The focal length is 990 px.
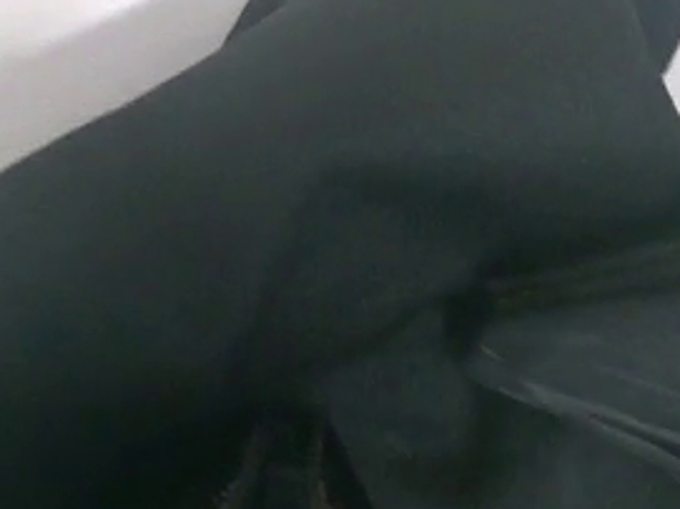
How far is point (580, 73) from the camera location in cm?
14.5

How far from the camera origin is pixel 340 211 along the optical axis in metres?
0.137

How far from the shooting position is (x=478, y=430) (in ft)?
0.502

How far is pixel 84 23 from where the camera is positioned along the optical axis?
0.131m

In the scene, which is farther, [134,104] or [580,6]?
[580,6]

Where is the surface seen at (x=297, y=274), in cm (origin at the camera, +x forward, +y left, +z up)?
(13.7, 0.6, -0.3)

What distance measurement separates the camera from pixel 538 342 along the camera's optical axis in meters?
0.135

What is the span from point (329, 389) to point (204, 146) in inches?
1.62

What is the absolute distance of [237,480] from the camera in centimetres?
11.9

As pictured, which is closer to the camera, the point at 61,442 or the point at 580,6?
the point at 61,442

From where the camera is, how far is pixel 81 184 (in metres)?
0.123

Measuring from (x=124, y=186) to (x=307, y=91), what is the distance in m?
0.027

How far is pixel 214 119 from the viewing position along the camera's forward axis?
12.8 cm

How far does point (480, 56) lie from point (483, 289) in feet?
0.109

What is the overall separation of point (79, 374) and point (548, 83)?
77 mm

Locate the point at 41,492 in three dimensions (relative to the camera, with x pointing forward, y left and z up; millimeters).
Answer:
(127, 39, -31)

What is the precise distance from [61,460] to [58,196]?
0.035 metres

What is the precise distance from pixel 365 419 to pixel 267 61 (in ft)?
0.178

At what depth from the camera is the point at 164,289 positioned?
129 millimetres

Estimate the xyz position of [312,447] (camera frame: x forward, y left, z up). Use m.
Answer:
(0.134, 0.004, -0.027)
